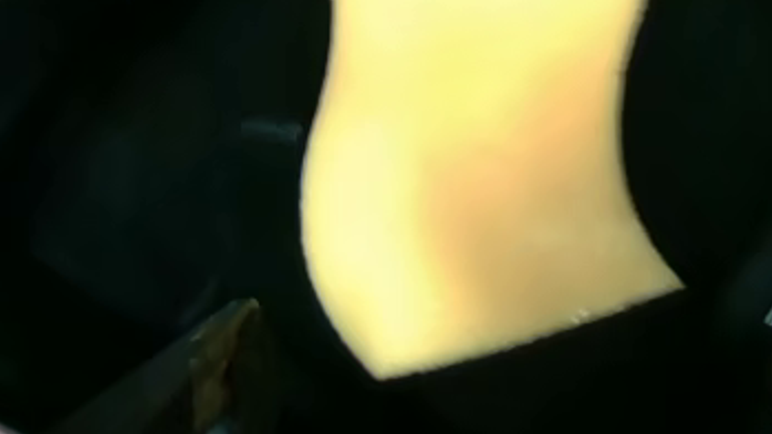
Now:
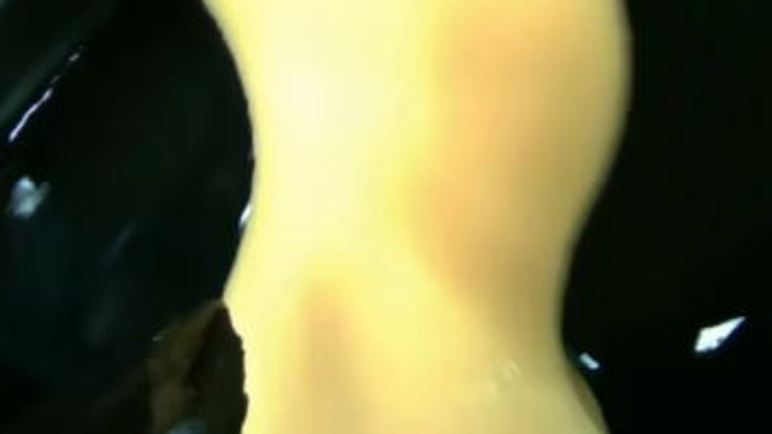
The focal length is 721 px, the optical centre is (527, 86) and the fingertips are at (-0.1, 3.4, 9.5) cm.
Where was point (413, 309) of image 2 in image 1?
[488, 152]
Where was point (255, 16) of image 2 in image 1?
out of view
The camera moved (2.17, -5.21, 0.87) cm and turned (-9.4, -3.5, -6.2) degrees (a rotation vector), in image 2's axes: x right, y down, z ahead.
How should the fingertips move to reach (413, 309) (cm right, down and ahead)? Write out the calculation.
In image 1: (488, 152)
Lens distortion: small
Corrected for the turn = (488, 152) rotated by (9.4, 3.5, 6.2) degrees = (532, 31)
Disparity in y = 31 - 309 = -278 px
Pixels from centre = 31 - 86 = -55 px
Depth = (focal length * move down - pixels from centre * move ahead) / disparity = (721 * (-5.21) - (-55) * 0.87) / (-278) = (-3756.41 - (-47.85)) / (-278) = -3708.56 / (-278) = 13.3 cm
Right of the camera = (x - centre x) * depth / focal length = (413 - 527) * 13.3 / 721 = -2.1 cm
Down from the camera = (y - centre y) * depth / focal length = (309 - 86) * 13.3 / 721 = 4.1 cm
Offset = (right, down, depth) - fingertips = (-2.1, 4.1, 13.3) - (-0.1, 3.4, 9.5) = (-2.0, 0.7, 3.8) cm
If I closed now, would that point be between the fingertips? no
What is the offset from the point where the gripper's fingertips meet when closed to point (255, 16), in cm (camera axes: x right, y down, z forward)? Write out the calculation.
In image 1: out of view, so can't triangulate
Estimated depth ≈ 11.7 cm
Right of the camera = (x - centre x) * depth / focal length = (255 - 527) * 11.7 / 721 = -4.4 cm
Down from the camera = (y - centre y) * depth / focal length = (16 - 86) * 11.7 / 721 = -1.1 cm
Offset = (right, down, depth) - fingertips = (-4.4, -1.1, 11.7) - (-0.1, 3.4, 9.5) = (-4.3, -4.5, 2.2) cm
If I closed now, would that point be between the fingertips? no
